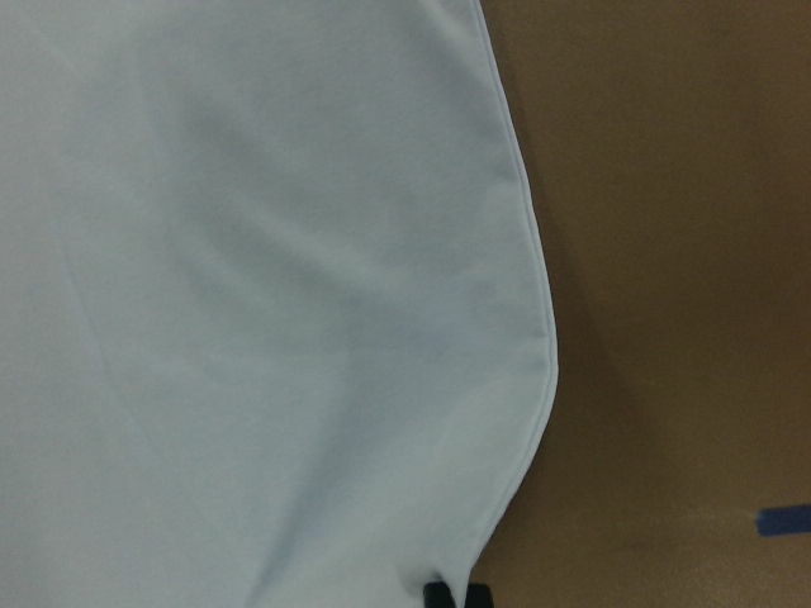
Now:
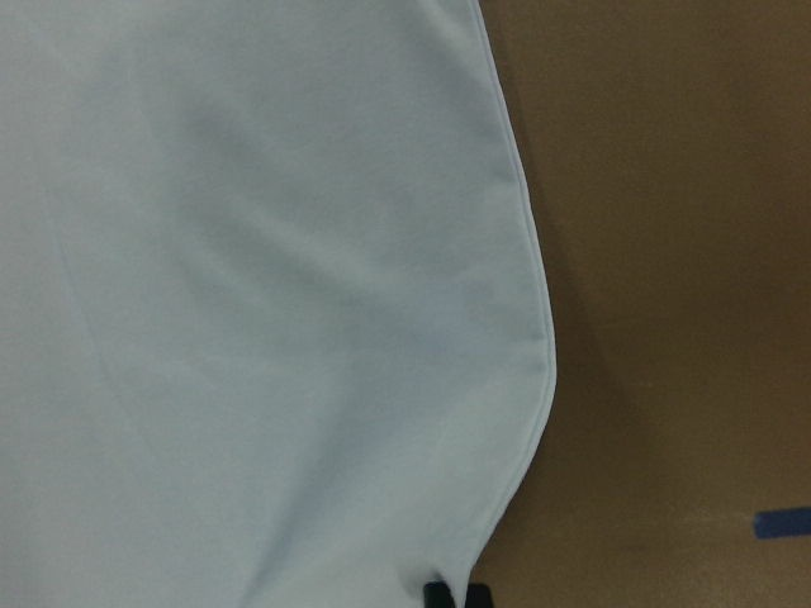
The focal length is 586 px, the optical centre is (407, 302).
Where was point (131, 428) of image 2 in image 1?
[134, 428]
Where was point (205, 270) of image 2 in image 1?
[208, 270]
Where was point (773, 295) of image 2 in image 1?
[775, 293]
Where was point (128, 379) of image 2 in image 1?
[131, 379]
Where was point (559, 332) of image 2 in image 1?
[561, 330]
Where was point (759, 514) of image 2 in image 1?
[762, 512]
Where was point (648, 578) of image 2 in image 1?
[651, 576]
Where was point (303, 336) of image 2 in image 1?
[305, 335]
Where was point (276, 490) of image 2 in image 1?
[279, 490]
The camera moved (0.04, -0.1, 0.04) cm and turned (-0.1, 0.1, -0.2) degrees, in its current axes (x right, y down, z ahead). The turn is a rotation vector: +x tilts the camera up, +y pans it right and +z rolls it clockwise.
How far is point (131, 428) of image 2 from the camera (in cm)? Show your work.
In image 1: (134, 428)
Lens distortion: small
With the camera's turn undone = (134, 428) rotated by (0.1, -0.1, 0.2) degrees = (132, 426)
Shift in y = 426 - 428 = -2 px, too small to triangulate
Depth ≈ 25.0 cm
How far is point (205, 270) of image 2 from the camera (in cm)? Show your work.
In image 1: (208, 270)
Lens distortion: small
With the camera's turn undone = (208, 270) rotated by (0.1, -0.1, 0.2) degrees = (207, 268)
Shift in x = 207 - 205 = 2 px, too small to triangulate
Depth ≈ 24.2 cm
